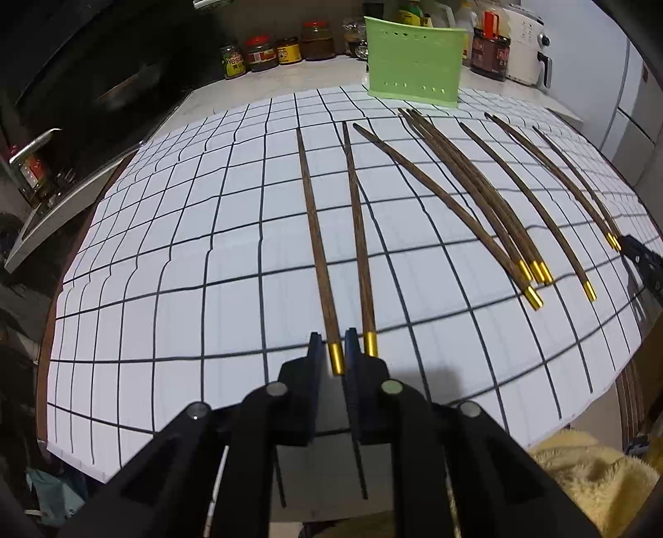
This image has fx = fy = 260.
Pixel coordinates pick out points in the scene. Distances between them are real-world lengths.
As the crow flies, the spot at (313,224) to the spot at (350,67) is 554 millimetres.
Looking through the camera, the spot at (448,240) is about 160 millimetres away.
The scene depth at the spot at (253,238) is 173 millimetres.
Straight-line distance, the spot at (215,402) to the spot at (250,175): 193 millimetres.
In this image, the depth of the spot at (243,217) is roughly 186 millimetres.
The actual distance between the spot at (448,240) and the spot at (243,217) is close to 152 millimetres.
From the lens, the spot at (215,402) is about 118 millimetres away.
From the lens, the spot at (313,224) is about 175 millimetres away.
